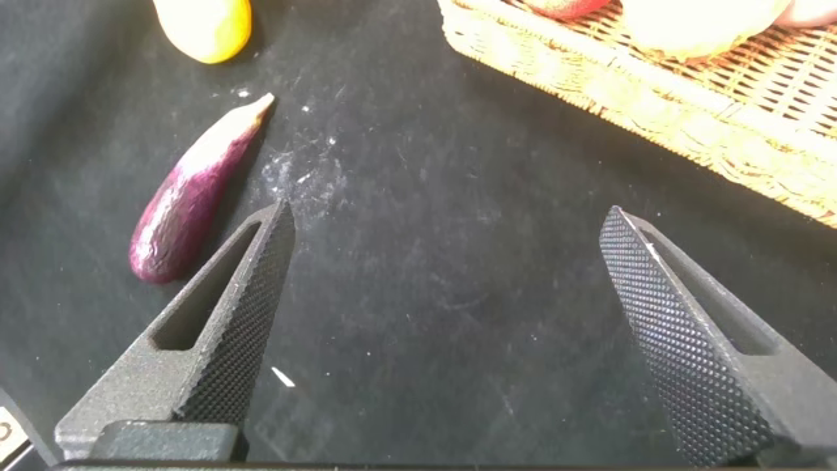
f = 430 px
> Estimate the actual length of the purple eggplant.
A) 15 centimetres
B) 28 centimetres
A)
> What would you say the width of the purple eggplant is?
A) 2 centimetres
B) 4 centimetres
B)
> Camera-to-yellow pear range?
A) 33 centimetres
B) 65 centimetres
A)
